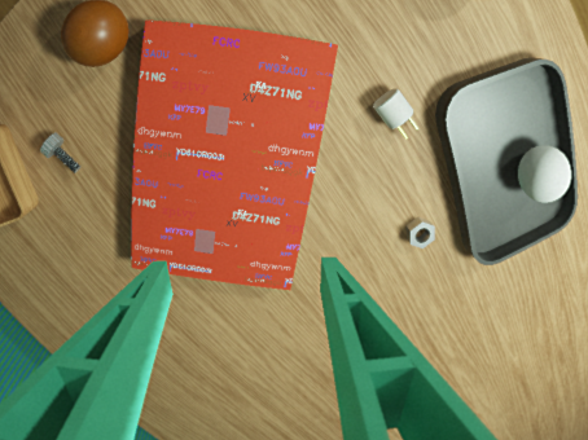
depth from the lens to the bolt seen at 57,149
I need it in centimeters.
About 30.8cm.
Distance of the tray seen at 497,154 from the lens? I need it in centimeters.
About 35.5cm.
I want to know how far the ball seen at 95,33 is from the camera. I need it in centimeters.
About 23.7cm.
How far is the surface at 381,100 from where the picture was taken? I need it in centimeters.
About 31.8cm.
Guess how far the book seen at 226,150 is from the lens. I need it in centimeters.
About 31.3cm.
